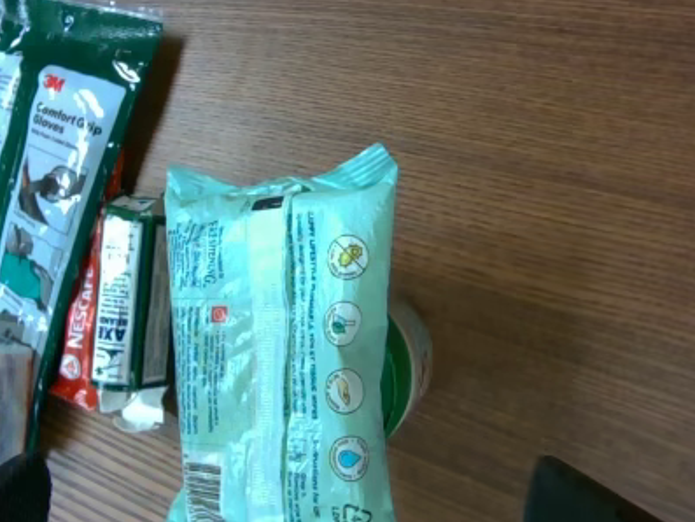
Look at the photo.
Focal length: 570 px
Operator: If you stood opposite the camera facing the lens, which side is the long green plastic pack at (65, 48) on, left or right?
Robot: right
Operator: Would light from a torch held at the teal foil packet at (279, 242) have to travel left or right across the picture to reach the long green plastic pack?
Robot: left
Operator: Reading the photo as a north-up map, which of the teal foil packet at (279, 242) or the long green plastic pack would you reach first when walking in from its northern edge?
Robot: the long green plastic pack
